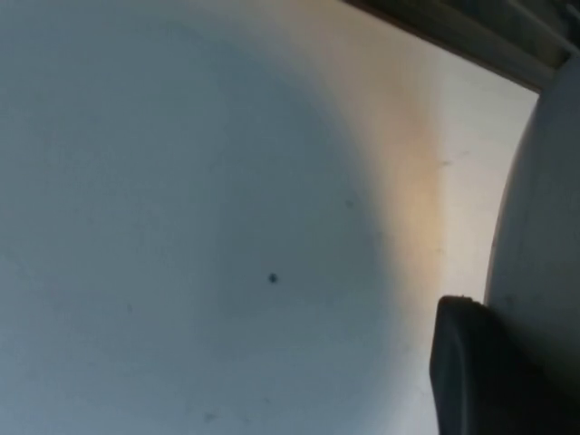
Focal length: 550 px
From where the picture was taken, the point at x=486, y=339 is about 9.7 centimetres away.
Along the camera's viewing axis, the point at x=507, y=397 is 7.9 centimetres out.
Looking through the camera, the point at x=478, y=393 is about 8.0 centimetres away.
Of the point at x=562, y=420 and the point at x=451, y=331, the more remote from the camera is the point at x=451, y=331.
